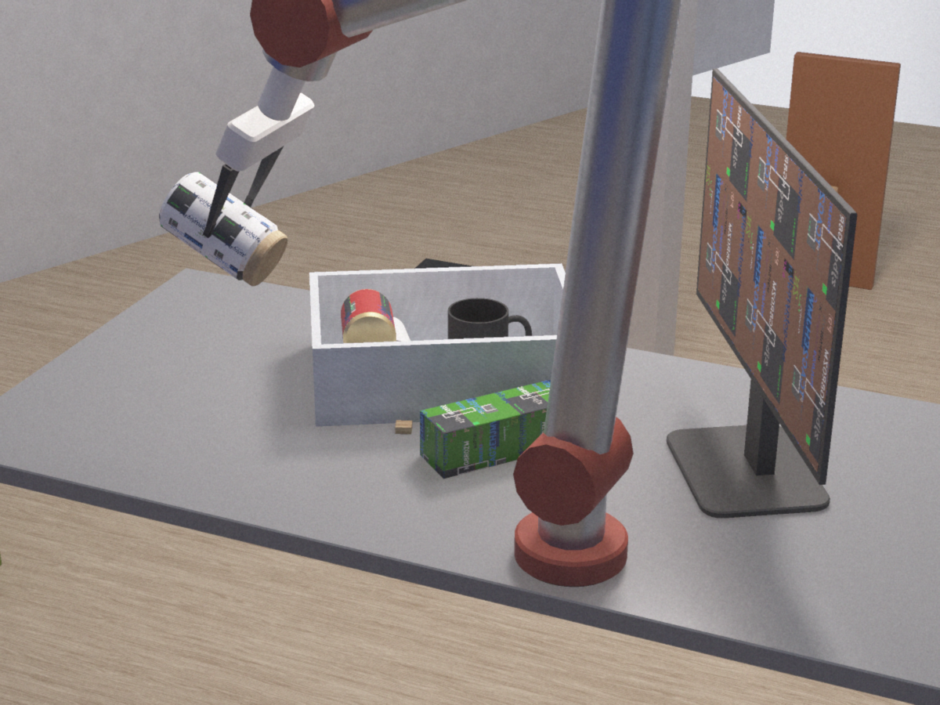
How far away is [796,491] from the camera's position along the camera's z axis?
6.956 feet

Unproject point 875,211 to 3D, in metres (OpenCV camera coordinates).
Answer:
(1.208, -0.421, 4.931)

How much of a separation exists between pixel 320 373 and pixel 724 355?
2.550 metres

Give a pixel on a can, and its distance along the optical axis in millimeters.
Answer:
(367, 318), 2270 millimeters

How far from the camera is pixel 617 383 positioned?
1.864m

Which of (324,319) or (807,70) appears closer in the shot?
(324,319)

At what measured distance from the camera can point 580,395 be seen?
6.076 feet

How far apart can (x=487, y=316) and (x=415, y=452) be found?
0.969ft

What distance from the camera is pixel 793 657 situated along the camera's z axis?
1829 millimetres

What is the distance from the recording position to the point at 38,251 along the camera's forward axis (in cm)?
511.1

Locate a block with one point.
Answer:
[403, 427]

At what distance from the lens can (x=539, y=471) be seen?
1899mm

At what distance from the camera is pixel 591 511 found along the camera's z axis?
1.931 meters

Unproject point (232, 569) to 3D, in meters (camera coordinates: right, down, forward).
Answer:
(-0.525, 0.480, 3.654)

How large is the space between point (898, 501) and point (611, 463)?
0.443 metres

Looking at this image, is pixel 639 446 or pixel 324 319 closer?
pixel 639 446

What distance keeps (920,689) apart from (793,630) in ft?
0.504

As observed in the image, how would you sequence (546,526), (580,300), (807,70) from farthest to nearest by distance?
(807,70), (546,526), (580,300)

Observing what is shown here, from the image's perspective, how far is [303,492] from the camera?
213.1 cm
